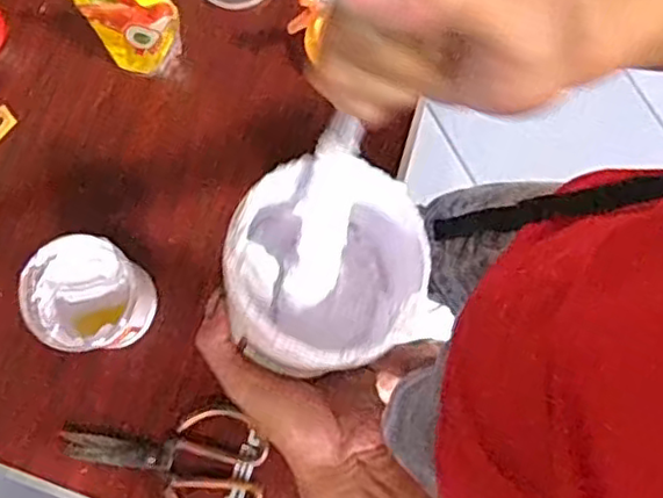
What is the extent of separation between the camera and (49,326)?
627mm

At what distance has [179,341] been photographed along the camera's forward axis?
0.750 meters

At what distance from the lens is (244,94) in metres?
0.785

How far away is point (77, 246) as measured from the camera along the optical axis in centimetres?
64.8

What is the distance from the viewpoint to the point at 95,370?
28.97 inches

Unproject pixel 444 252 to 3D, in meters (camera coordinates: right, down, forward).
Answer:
(0.122, -0.002, 0.848)

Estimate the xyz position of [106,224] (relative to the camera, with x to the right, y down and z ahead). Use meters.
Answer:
(-0.249, -0.029, 0.757)

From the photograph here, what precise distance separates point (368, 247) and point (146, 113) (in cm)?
44.8

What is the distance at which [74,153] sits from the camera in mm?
770

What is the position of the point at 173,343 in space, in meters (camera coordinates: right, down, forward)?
(-0.169, 0.094, 0.750)

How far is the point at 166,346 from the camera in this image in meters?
0.749

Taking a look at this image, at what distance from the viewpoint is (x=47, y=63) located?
30.55 inches

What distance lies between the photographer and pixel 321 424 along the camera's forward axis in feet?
1.467
